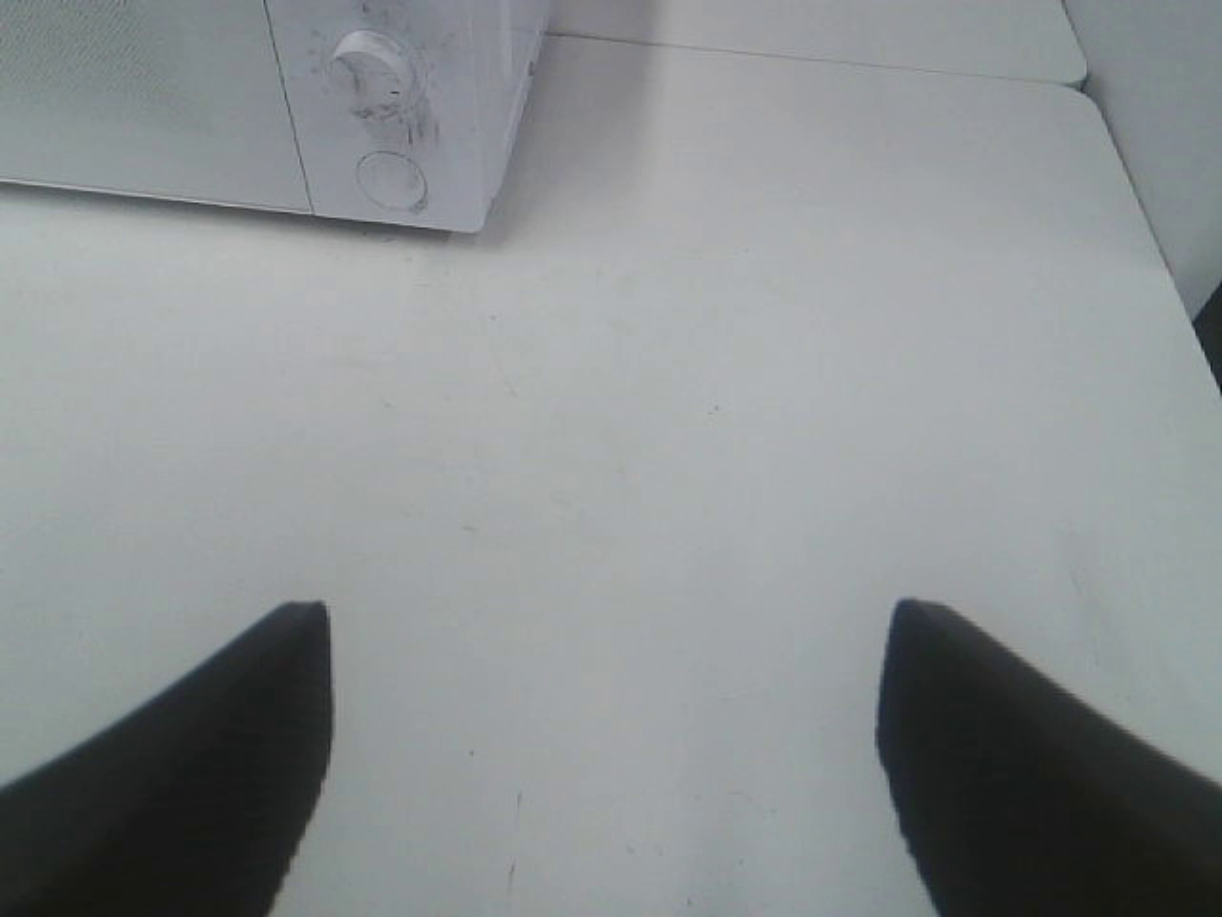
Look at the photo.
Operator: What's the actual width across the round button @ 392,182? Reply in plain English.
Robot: Something like 35 mm.
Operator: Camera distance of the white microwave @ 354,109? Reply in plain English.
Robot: Looks like 445 mm.
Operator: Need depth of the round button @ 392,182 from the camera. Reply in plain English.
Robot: Approximately 496 mm.
